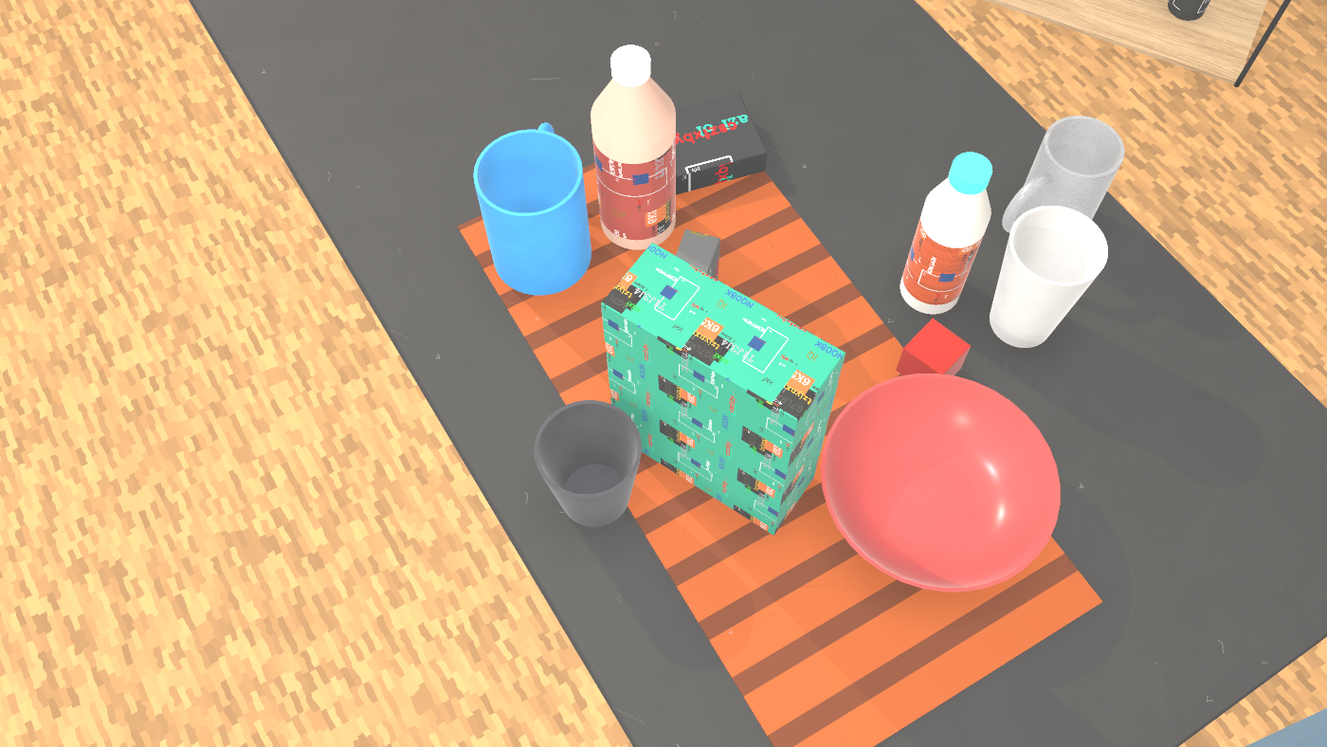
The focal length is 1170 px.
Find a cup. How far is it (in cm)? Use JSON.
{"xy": [1050, 257], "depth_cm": 96.2}
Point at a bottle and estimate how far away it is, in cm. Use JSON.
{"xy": [634, 154], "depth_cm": 92.3}
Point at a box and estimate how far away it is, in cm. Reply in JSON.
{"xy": [718, 385], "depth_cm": 76.2}
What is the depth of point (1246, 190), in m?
2.13
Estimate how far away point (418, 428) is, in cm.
191.5
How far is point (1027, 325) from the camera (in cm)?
95.2
